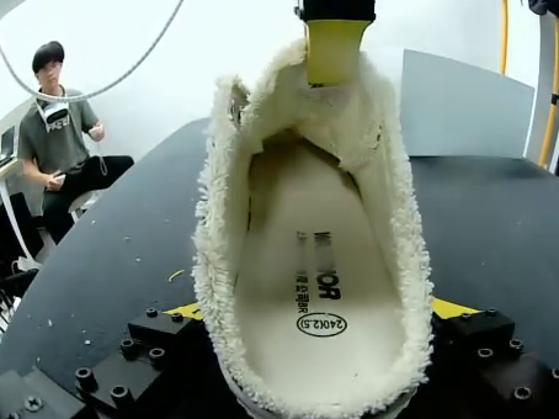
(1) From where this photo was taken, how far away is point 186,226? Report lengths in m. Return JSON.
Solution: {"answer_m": 0.194}
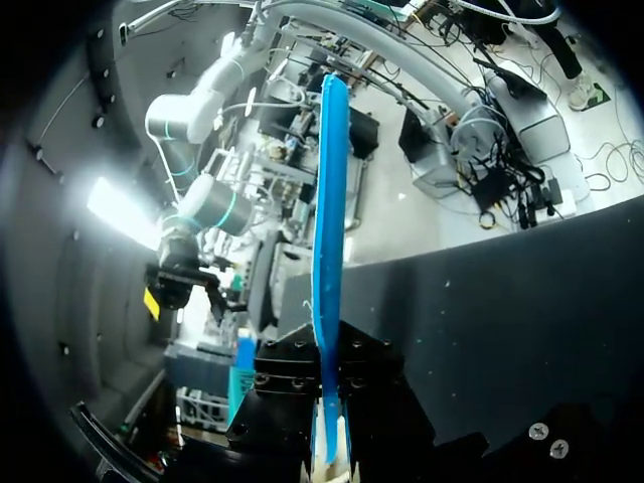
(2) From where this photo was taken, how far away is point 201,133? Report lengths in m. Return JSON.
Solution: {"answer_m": 0.387}
